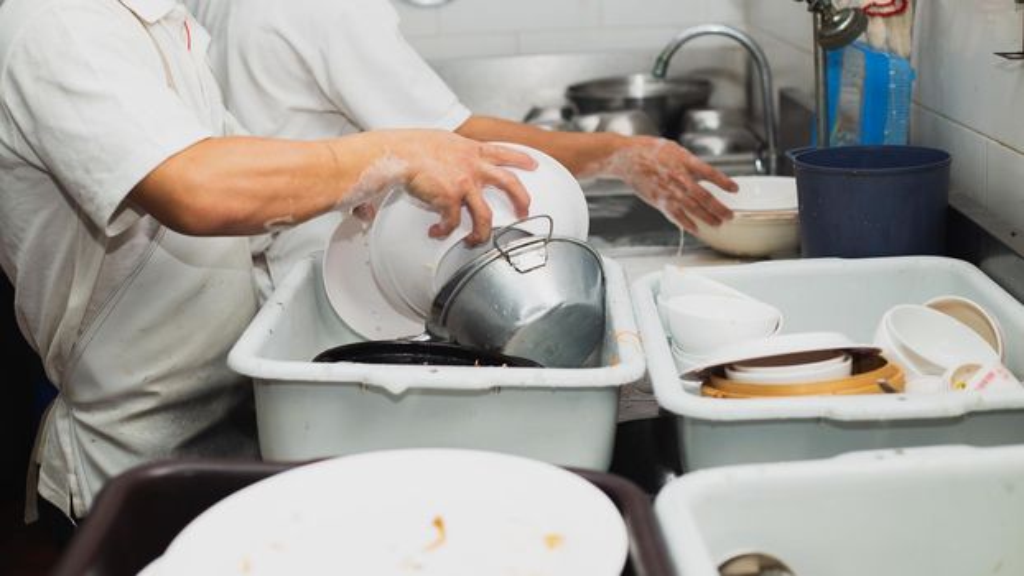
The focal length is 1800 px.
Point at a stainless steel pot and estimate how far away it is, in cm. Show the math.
Location: (527, 301)
Endpoints: (432, 308), (603, 297)
Span in the image = sqrt((603 - 432)^2 + (308 - 297)^2) = 171 px
Physical span ≈ 17.7 cm
Distance = focal length * physical span / span in the image = 1800 * 17.7 / 171 = 186.3 cm
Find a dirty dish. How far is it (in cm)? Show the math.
Location: (425, 252)
Endpoints: (371, 264), (578, 185)
Span in the image = sqrt((578 - 371)^2 + (264 - 185)^2) = 222 px
Physical span ≈ 25.0 cm
Distance = focal length * physical span / span in the image = 1800 * 25.0 / 222 = 202.7 cm
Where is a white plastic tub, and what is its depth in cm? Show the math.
Location: (425, 390)
Endpoints: (228, 361), (616, 404)
Span in the image = sqrt((616 - 228)^2 + (404 - 361)^2) = 390 px
Physical span ≈ 38.0 cm
Distance = focal length * physical span / span in the image = 1800 * 38.0 / 390 = 175.4 cm
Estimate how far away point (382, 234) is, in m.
2.049
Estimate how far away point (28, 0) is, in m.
1.919
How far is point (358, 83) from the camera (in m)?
2.381
